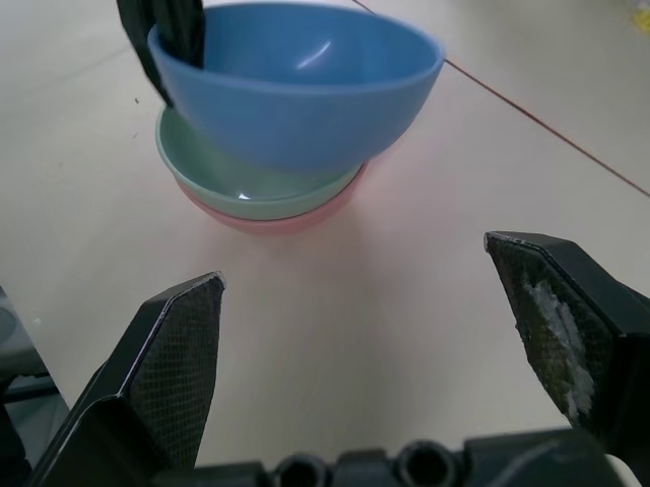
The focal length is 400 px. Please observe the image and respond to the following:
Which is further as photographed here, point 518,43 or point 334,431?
point 518,43

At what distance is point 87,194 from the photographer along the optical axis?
278 mm

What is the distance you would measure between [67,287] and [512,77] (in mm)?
394

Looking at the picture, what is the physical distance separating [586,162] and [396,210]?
6.56 inches

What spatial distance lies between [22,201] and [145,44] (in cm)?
18.1

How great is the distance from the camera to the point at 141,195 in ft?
0.911

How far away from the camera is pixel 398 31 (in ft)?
0.710

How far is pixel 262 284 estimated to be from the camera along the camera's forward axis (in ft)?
0.824

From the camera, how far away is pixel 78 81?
1.071 feet

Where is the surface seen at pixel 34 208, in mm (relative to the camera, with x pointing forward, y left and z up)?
(272, 196, 24)

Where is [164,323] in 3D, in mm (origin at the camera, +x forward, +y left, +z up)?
(72, 28, -14)

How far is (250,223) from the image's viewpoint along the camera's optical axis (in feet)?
0.806

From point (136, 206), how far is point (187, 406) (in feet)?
0.754

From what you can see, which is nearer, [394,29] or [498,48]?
[394,29]

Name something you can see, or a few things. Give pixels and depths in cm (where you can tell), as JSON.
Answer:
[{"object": "green bowl", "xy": [255, 188]}, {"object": "pink bowl", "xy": [274, 226], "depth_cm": 24.9}]

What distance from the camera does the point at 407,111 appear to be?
0.164 metres

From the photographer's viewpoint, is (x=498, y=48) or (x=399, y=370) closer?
(x=399, y=370)

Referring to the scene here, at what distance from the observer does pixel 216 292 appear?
9.7 cm
